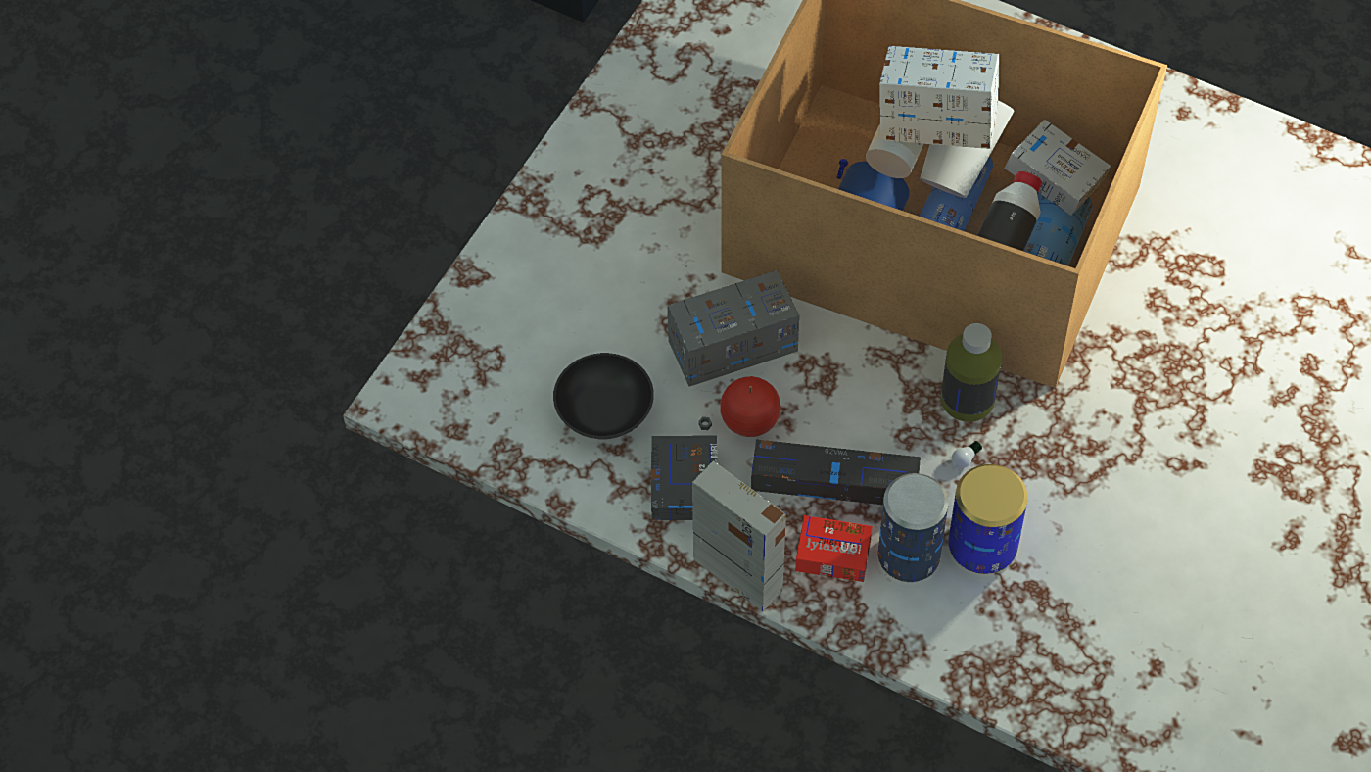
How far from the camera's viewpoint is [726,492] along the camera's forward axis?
260.7 cm

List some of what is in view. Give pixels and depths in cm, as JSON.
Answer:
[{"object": "bulb", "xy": [966, 455], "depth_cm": 279.5}]

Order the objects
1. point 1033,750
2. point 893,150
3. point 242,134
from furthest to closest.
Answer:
point 242,134 → point 893,150 → point 1033,750

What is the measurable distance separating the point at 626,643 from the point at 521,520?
9.78 inches

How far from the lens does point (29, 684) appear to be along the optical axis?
11.783 feet

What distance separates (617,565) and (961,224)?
3.143 feet

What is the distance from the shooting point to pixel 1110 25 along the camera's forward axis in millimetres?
4200

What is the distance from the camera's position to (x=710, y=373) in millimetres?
2863

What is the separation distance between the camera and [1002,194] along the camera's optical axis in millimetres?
2841

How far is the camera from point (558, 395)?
283.8 cm

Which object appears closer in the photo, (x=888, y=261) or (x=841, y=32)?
(x=888, y=261)

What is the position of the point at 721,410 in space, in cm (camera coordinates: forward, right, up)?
(281.1, 3.9, -2.6)

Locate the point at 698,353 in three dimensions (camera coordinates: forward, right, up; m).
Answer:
(2.819, 0.014, 0.036)

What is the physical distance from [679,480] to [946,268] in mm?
363

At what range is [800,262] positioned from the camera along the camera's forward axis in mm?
2868

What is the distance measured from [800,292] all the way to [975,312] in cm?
21.6

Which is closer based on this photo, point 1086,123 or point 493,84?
point 1086,123

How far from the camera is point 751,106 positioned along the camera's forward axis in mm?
2800
